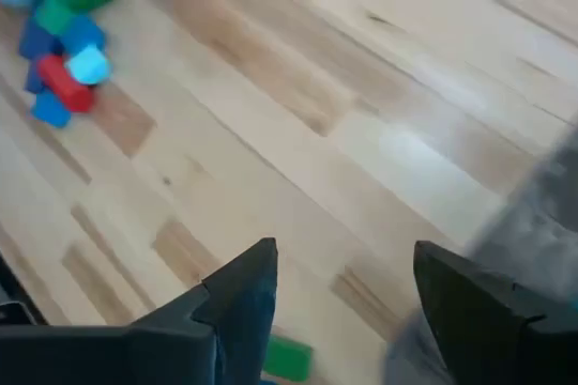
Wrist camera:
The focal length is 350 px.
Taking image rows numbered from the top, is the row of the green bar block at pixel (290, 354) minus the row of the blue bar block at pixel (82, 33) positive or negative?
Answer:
Positive
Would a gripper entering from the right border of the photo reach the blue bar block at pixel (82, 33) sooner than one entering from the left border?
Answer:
No
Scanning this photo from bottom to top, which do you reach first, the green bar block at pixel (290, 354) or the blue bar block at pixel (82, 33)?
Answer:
The green bar block
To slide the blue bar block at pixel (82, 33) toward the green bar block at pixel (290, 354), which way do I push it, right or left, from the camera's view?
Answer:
Right
